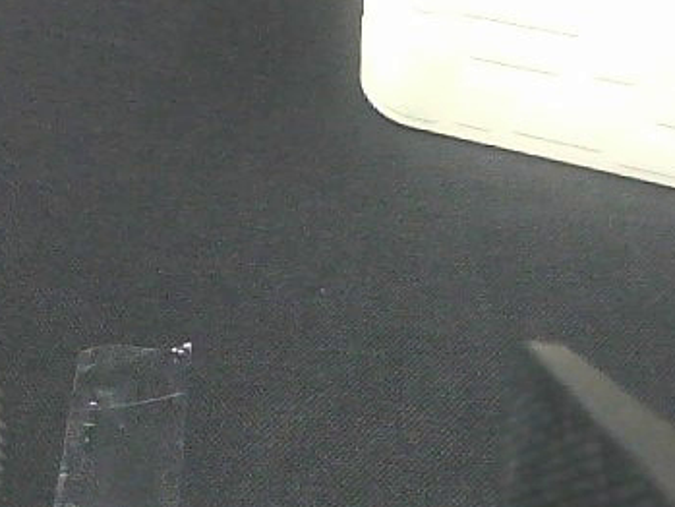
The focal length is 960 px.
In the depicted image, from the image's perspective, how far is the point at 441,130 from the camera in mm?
449

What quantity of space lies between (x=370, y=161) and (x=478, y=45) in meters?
0.075

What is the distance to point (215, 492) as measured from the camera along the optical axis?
0.350 meters

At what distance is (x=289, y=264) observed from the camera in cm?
40.6

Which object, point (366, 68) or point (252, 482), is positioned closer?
point (252, 482)

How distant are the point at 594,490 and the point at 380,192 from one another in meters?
0.336

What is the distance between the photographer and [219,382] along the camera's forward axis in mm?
373

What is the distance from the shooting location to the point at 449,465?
365 mm

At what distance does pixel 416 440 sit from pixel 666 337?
4.44 inches

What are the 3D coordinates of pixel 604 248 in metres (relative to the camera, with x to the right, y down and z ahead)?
(0.113, -0.003, 0.426)

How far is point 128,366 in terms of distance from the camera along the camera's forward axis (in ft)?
1.221

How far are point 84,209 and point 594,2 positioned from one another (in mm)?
223

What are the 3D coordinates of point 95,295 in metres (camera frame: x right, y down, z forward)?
(-0.098, 0.017, 0.388)

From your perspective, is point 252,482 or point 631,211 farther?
point 631,211

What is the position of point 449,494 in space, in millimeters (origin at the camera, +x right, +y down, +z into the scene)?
(39, 84, 359)

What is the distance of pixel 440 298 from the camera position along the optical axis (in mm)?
404

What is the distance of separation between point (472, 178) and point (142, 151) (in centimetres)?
15.0

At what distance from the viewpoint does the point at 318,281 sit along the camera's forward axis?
1.321ft

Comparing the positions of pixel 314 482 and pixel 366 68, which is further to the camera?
pixel 366 68

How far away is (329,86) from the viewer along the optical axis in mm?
464

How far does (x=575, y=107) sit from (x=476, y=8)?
0.066 metres
